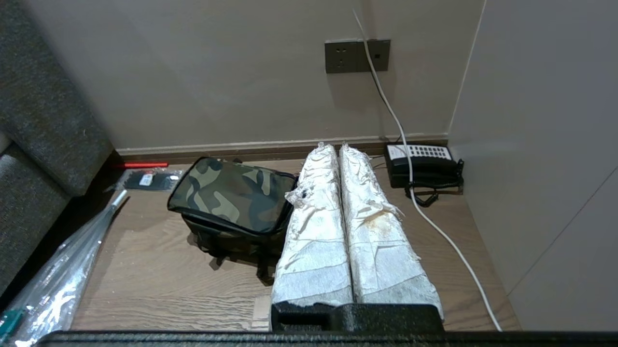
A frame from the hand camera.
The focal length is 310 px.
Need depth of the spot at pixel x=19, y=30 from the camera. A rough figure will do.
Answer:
743 millimetres.
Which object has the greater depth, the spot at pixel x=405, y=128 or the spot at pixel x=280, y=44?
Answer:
The spot at pixel x=405, y=128.
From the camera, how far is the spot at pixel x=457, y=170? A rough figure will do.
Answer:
938 millimetres.
